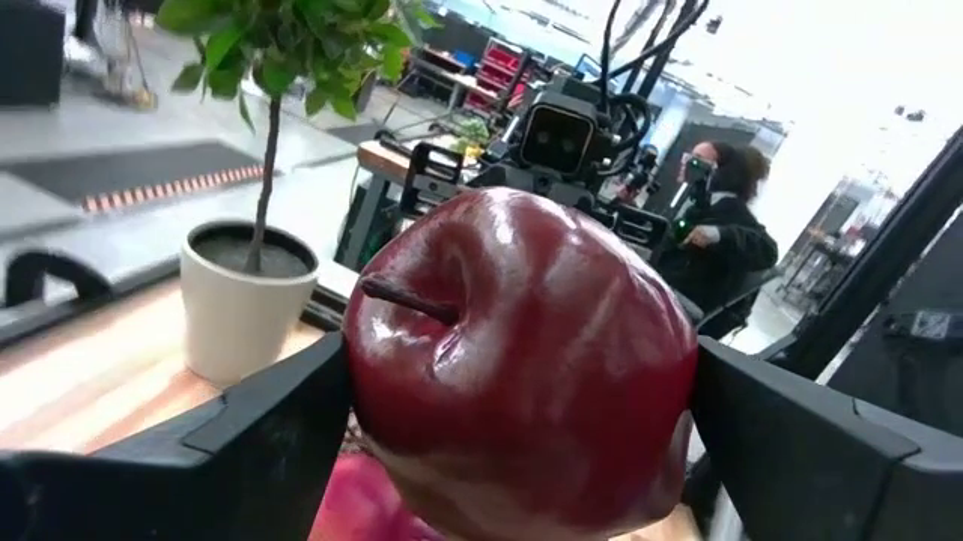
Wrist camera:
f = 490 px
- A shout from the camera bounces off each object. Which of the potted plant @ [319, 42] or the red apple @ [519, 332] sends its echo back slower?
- The potted plant.
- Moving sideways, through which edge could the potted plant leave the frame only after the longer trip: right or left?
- Right.
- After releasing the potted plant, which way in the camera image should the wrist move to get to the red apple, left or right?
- Right.
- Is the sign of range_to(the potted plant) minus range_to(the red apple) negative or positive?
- Positive.
